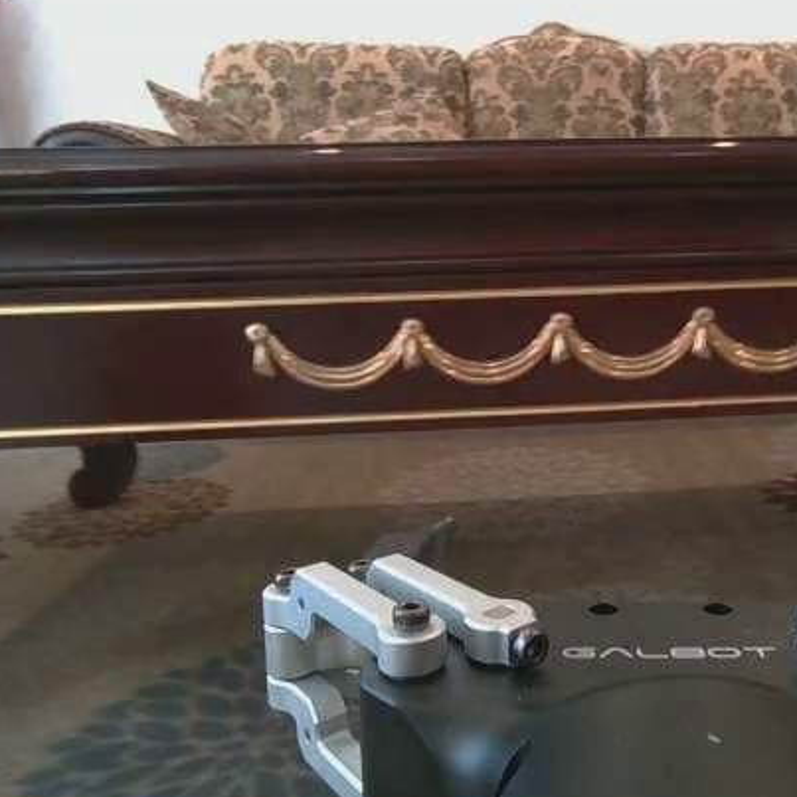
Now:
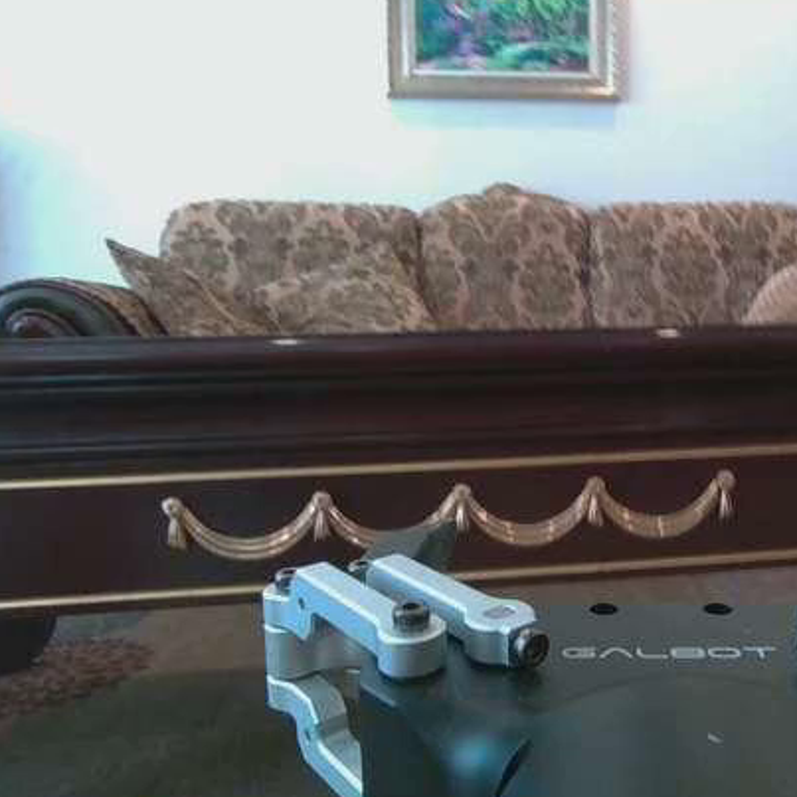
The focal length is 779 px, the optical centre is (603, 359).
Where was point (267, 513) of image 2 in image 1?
[356, 340]
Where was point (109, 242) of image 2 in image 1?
[150, 84]
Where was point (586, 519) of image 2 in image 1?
[692, 351]
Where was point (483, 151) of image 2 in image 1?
out of view
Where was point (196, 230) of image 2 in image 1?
[235, 73]
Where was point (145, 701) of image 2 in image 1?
[229, 535]
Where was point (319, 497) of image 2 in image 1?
[409, 324]
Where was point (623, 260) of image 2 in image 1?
[682, 106]
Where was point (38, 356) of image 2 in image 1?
[105, 165]
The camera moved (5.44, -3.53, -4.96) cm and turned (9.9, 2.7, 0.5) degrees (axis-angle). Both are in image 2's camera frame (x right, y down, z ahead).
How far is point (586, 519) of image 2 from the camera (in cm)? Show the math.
Same point in image 1: (692, 351)
Lens distortion: small
With the camera's turn undone = (692, 351) rotated by (-9.9, -2.7, -0.5) degrees = (656, 486)
Disparity in x = 656 - 586 = 70 px
Pixels from centre = 656 - 603 = 53 px
Depth = (focal length * move right - pixels from centre * move ahead) / disparity = (779 * 5.44 - 53 * (-4.96)) / 70 = (4237.76 - (-262.88)) / 70 = 4500.64 / 70 = 64.3 cm
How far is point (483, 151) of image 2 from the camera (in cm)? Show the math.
Same point in image 1: out of view, so can't triangulate
Estimated depth ≈ 268.6 cm
